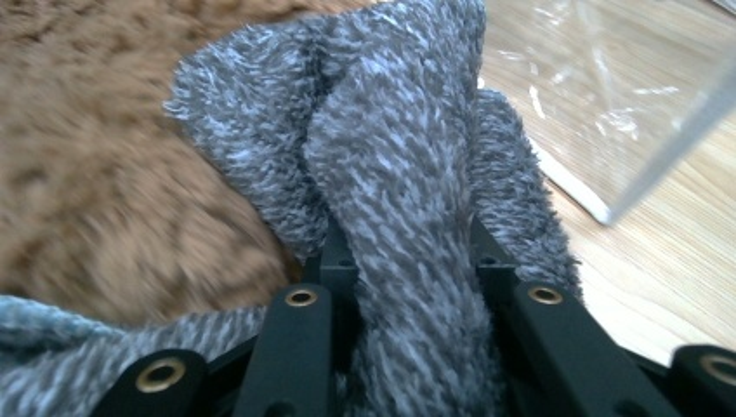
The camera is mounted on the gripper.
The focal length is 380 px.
How far back from the lens is the surface at column 363, row 207? Report lengths in centimeters. A rough figure will do.

8 cm

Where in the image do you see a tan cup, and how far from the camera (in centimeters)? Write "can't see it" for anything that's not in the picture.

can't see it

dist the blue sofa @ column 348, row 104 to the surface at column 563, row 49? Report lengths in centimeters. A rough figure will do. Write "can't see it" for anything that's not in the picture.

can't see it

distance from camera to the fabric @ column 400, row 174? Report lengths in centimeters. A rough figure will do. Write "can't see it" for anything that's not in the picture.

8 cm

